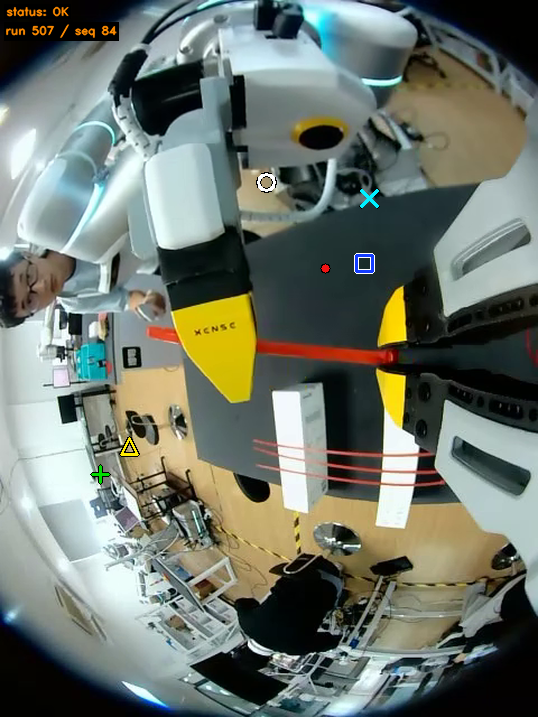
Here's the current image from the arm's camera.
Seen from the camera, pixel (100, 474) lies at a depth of 317 cm.
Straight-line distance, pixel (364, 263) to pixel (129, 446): 454 cm.
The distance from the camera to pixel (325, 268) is 50 cm.
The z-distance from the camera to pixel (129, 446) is 344 cm.
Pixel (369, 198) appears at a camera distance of 102 cm.
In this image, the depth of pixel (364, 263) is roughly 45 cm.
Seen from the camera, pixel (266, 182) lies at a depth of 153 cm.
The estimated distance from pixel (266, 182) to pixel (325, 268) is 156 cm.
